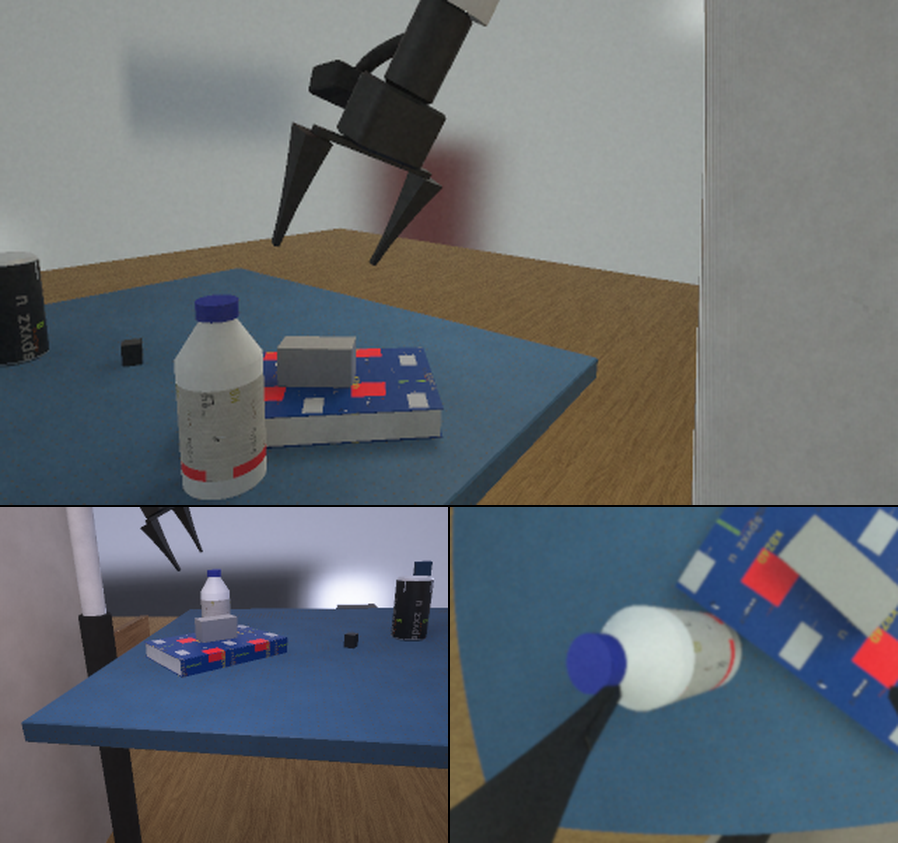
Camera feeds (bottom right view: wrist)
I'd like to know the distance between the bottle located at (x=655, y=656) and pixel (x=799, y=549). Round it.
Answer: Around 4 inches.
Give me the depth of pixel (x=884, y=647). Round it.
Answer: Around 9 inches.
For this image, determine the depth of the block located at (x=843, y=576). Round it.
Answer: Around 8 inches.
